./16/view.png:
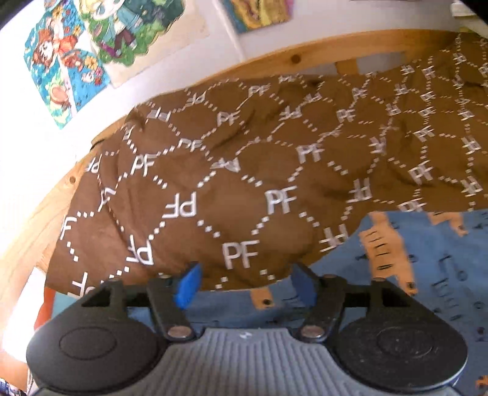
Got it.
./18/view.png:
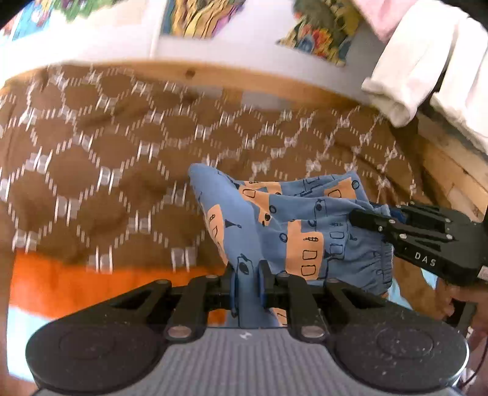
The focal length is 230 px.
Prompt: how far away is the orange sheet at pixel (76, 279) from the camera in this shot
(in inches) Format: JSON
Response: {"value_in": 7.0}

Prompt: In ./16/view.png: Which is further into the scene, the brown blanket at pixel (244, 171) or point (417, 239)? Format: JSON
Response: {"value": "brown blanket at pixel (244, 171)"}

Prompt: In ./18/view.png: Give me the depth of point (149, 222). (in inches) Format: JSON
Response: {"value_in": 10.6}

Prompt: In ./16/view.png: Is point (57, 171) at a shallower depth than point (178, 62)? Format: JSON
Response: {"value": false}

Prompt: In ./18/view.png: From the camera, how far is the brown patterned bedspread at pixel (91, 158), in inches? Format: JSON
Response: {"value_in": 9.2}

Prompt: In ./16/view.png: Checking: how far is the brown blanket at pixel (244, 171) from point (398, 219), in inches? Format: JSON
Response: {"value_in": 7.1}

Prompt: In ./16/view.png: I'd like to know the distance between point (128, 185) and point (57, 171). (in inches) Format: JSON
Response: {"value_in": 25.3}

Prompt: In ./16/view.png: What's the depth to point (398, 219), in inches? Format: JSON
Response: {"value_in": 7.9}

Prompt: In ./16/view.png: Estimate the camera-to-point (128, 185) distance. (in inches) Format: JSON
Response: {"value_in": 9.1}

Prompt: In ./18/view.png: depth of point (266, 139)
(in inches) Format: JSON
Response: {"value_in": 18.2}

